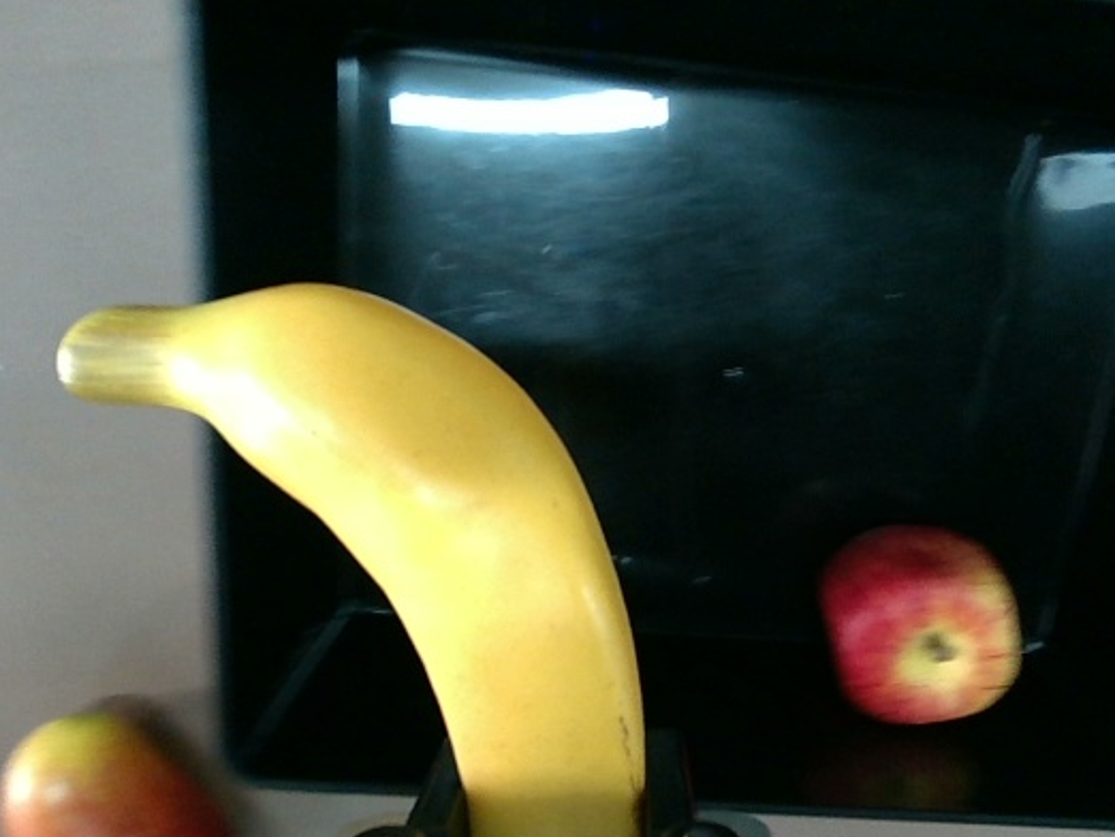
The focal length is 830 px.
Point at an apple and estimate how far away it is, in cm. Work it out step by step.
Pixel: (917, 601)
Edge pixels: (899, 525), (945, 720)
Span in pixels = √((945 − 899)² + (720 − 525)²) = 200 px
Actual span ≈ 7.4 cm
Distance = focal length × actual span / span in pixels = 830 × 7.4 / 200 = 30.7 cm
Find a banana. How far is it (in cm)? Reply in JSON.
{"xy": [347, 398], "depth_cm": 12.0}
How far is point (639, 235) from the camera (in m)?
0.302
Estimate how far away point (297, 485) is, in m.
0.126
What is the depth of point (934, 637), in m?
0.300
